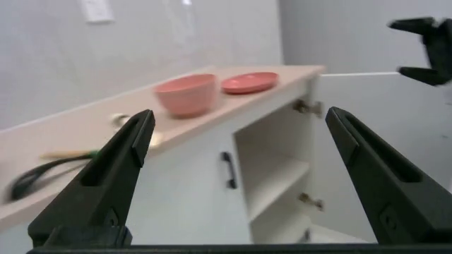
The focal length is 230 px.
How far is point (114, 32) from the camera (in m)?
0.93
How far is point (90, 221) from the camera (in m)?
0.07
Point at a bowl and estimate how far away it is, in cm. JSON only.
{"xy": [186, 94], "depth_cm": 49.9}
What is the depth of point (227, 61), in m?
1.33
